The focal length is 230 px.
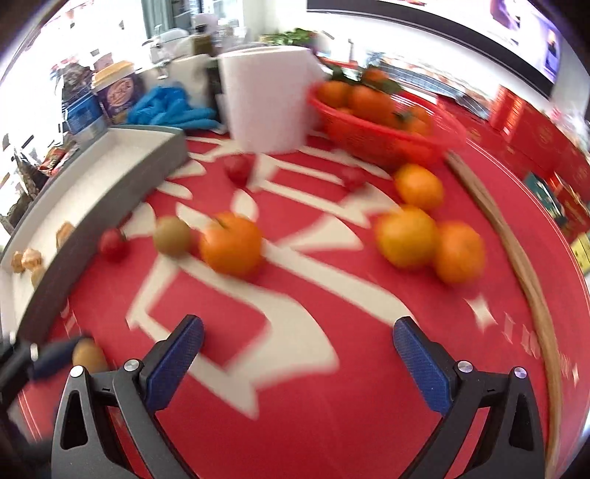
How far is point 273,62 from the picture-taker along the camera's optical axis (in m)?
0.13

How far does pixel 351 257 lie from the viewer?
0.451 feet

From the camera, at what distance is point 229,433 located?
0.08 m

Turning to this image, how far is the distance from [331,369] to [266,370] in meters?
0.03

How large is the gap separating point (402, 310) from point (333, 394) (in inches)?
2.40

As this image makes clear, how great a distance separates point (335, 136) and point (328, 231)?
0.331 feet

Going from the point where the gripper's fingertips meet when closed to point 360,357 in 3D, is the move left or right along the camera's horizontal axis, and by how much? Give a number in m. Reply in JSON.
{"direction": "right", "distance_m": 0.031}

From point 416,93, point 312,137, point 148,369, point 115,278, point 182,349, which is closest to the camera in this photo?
point 148,369

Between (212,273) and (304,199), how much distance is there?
0.08 metres

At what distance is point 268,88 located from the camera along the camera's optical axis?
0.490 feet

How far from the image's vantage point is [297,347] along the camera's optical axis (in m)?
0.11

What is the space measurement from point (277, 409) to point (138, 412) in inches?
2.67

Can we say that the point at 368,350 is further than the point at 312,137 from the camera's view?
No

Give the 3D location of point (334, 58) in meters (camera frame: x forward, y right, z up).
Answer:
(1.177, 0.268, 1.390)

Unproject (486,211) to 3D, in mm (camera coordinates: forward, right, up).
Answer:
(160, 182, 39)

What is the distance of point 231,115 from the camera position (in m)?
0.18

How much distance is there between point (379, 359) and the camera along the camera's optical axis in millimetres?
103

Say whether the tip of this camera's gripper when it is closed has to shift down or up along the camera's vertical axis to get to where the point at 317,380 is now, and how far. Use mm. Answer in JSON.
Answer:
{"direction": "down", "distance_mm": 27}

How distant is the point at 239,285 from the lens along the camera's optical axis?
0.13 meters

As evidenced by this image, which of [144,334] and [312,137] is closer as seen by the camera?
[144,334]

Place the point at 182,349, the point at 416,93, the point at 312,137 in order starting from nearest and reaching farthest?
the point at 182,349, the point at 312,137, the point at 416,93

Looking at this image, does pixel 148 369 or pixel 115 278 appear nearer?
pixel 148 369

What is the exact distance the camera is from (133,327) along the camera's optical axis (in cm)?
10.9

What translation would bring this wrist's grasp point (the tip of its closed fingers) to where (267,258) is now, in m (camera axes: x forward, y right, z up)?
(0.008, -0.019, 0.032)

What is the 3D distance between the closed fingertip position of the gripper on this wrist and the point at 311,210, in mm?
73

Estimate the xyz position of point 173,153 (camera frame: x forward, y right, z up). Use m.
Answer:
(0.179, -0.118, 0.094)

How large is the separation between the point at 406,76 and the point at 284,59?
1.36 m
